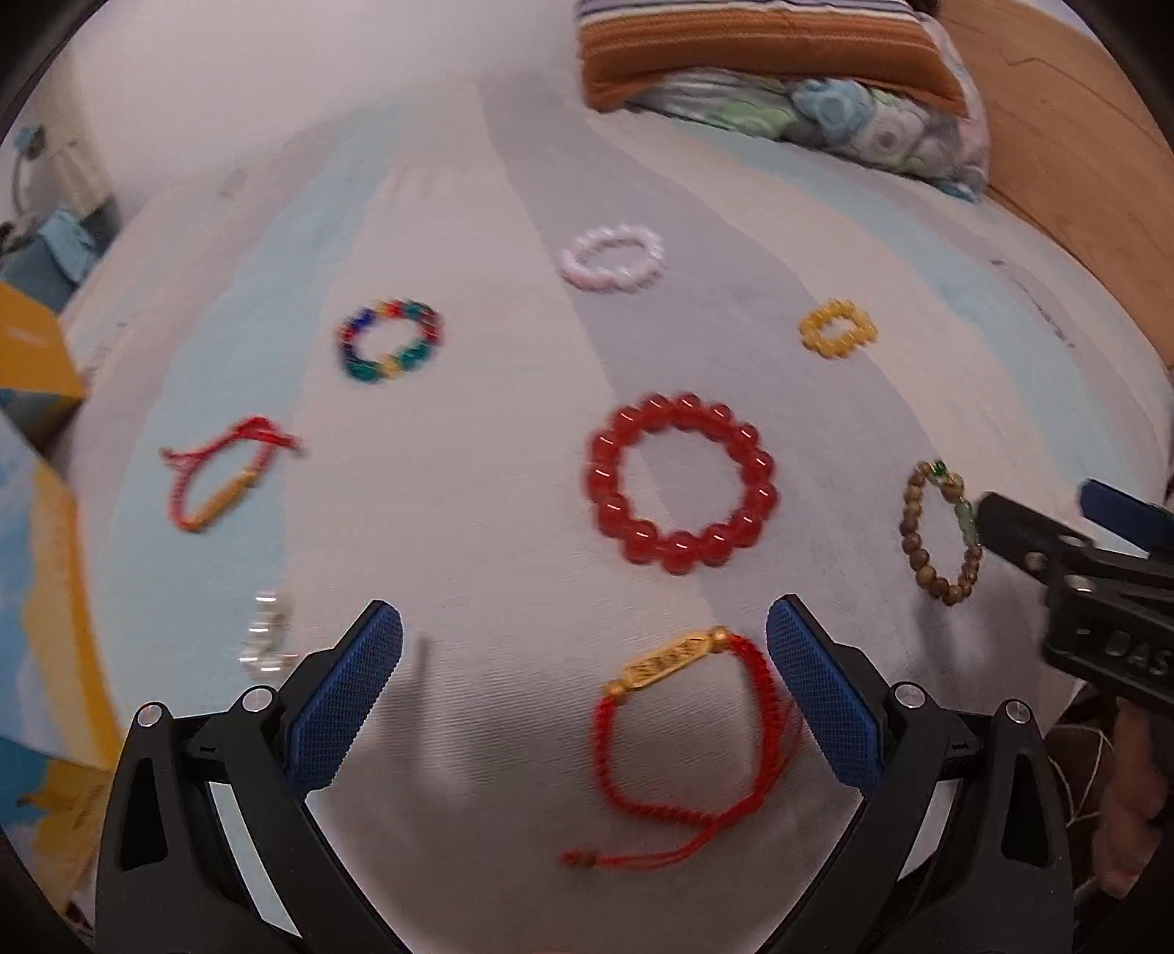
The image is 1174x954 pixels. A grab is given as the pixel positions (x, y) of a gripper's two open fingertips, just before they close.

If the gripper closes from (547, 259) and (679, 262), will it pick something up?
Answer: Yes

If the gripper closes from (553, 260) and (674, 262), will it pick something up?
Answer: Yes

